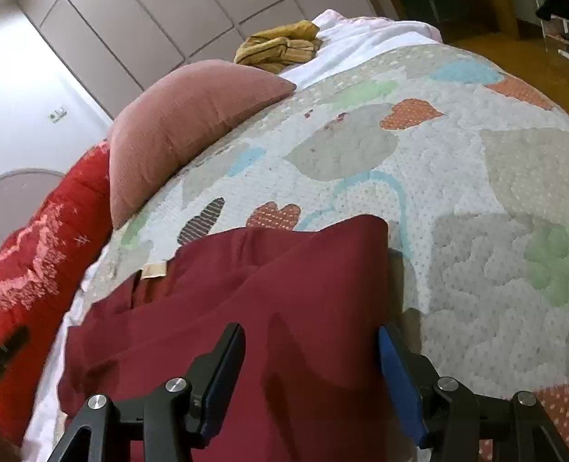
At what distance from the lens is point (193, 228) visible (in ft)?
1.097

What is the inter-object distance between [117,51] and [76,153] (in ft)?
2.646

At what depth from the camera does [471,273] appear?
12.6cm

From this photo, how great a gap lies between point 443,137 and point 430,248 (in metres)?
0.111

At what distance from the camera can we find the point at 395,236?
0.169 metres

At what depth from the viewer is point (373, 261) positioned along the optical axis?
12.8 centimetres

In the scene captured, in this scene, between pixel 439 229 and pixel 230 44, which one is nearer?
pixel 439 229

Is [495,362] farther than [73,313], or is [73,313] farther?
[73,313]

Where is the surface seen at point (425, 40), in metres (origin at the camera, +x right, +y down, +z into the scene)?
(0.249, -0.364, 0.389)

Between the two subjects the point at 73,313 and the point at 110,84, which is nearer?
the point at 73,313

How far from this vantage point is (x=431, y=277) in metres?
0.139

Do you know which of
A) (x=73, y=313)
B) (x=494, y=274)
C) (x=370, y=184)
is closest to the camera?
(x=494, y=274)

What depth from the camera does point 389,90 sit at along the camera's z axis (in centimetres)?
29.2

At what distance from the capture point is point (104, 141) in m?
0.692

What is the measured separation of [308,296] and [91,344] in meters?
0.308

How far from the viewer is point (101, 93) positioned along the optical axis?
5.756 ft

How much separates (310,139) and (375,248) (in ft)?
0.683

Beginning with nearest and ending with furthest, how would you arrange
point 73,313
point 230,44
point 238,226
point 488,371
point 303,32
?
point 488,371 → point 238,226 → point 73,313 → point 303,32 → point 230,44

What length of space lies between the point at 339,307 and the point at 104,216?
65.4cm

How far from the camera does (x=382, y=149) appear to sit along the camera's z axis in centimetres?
22.7

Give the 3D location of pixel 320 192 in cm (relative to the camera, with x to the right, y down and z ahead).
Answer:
(3.0, -3.2, 23.7)

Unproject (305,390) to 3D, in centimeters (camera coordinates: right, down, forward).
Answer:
(0.8, 6.9, 10.9)

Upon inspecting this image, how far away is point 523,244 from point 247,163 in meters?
0.314
